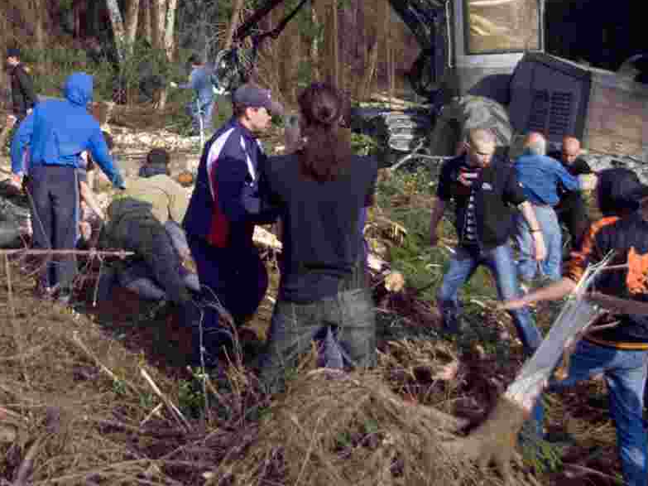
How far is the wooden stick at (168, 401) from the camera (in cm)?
408.6
